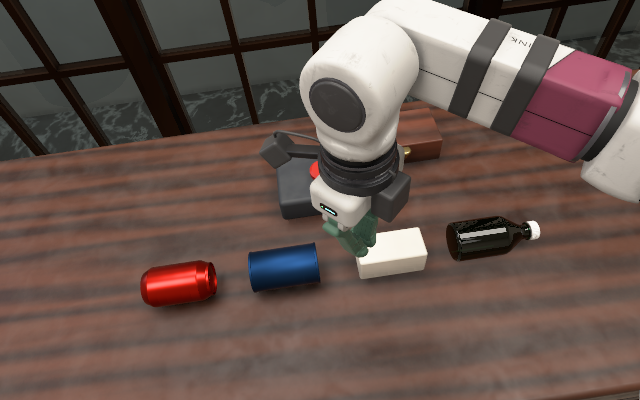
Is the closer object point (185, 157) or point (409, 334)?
point (409, 334)

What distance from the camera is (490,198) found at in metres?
0.73

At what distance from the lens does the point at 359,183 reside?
0.34 meters

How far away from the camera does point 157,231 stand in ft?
2.43

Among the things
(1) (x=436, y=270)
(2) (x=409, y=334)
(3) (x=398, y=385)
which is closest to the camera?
(3) (x=398, y=385)

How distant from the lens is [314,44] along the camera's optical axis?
1414 millimetres

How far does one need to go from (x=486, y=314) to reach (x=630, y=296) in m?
0.21

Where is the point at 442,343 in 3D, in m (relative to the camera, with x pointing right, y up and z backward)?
(0.168, -0.197, -0.588)

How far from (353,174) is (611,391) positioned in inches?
18.71

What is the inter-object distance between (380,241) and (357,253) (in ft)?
0.62

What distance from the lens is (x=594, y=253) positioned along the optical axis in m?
0.65

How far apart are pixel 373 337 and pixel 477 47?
43.5 cm

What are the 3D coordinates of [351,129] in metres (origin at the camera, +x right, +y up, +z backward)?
(0.022, 0.049, -0.294)

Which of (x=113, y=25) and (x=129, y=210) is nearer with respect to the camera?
(x=129, y=210)

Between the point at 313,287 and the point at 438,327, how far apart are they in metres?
0.19

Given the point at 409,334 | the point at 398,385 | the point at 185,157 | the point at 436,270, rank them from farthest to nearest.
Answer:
the point at 185,157 → the point at 436,270 → the point at 409,334 → the point at 398,385

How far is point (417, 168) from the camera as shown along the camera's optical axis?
783mm

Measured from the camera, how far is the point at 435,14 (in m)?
0.30

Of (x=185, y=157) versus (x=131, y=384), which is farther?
(x=185, y=157)

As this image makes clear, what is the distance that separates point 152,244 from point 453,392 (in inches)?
20.40

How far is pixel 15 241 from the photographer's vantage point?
0.75 meters

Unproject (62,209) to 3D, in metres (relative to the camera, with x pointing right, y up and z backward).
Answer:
(-0.475, -0.018, -0.789)

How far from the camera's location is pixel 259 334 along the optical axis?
2.019 feet
